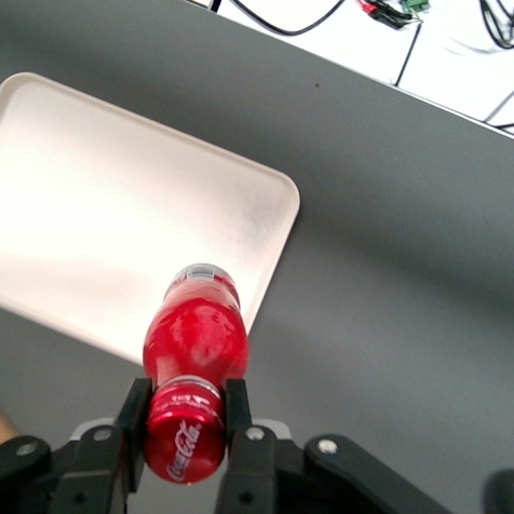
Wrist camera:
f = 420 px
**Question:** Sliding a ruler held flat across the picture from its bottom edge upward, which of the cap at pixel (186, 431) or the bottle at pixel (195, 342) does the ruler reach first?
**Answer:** the cap

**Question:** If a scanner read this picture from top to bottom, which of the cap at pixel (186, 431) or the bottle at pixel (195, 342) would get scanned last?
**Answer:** the cap

